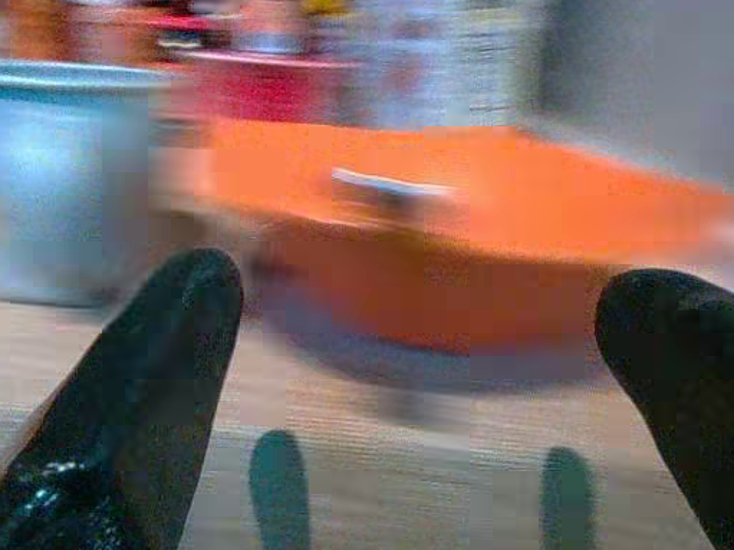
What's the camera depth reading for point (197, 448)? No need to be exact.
Its depth is about 8 centimeters.
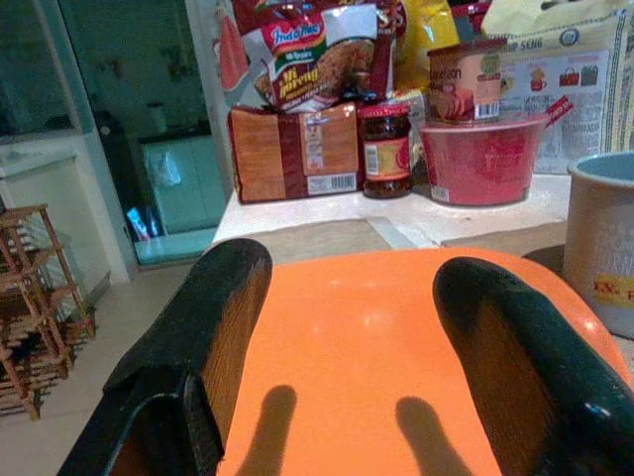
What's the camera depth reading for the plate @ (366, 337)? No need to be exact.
Its depth is about 22 centimeters.
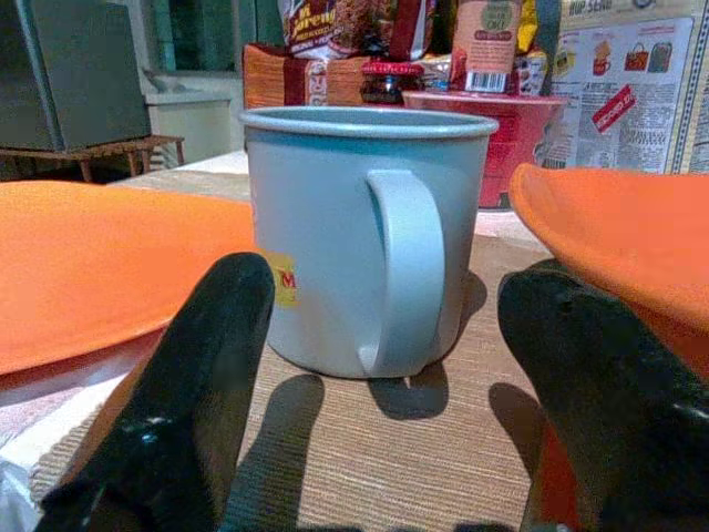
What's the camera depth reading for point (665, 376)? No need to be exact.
Its depth is about 6 centimeters.
